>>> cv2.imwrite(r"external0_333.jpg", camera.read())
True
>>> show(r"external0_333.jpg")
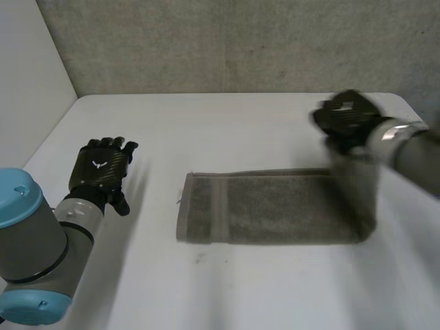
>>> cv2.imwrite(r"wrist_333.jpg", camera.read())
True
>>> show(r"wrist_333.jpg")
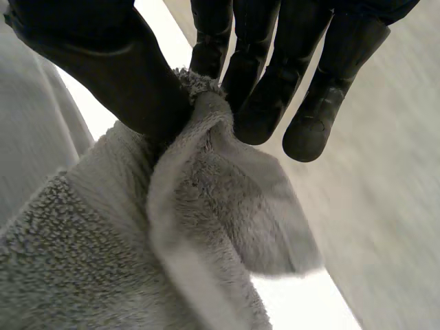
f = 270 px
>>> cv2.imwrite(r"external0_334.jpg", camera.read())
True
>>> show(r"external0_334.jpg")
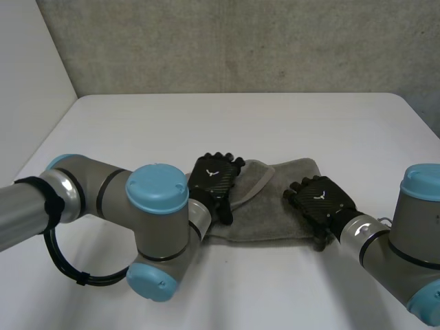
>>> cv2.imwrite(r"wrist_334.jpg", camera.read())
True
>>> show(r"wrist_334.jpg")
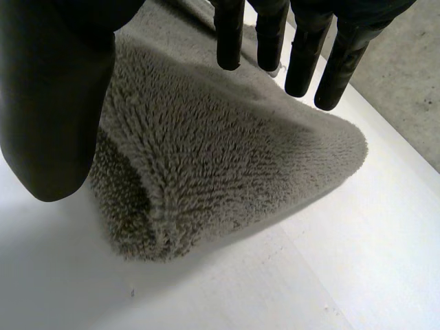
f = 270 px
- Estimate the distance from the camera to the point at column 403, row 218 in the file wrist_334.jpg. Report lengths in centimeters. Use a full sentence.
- The depth of the point at column 403, row 218 in the file wrist_334.jpg is 28.9 cm.
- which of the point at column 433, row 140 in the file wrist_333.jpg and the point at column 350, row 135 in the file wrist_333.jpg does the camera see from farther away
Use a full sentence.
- Of the two, the point at column 433, row 140 in the file wrist_333.jpg and the point at column 350, row 135 in the file wrist_333.jpg, the farther is the point at column 350, row 135 in the file wrist_333.jpg.
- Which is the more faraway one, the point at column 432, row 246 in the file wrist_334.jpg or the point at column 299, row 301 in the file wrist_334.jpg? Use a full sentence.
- Comparing how far the point at column 432, row 246 in the file wrist_334.jpg and the point at column 299, row 301 in the file wrist_334.jpg are from the camera, the farther is the point at column 432, row 246 in the file wrist_334.jpg.
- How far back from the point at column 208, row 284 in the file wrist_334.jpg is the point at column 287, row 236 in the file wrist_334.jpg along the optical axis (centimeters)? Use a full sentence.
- Relative to the camera, the point at column 287, row 236 in the file wrist_334.jpg is deeper than the point at column 208, row 284 in the file wrist_334.jpg by 4.8 cm.
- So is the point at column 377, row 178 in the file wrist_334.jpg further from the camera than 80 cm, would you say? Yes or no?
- No.
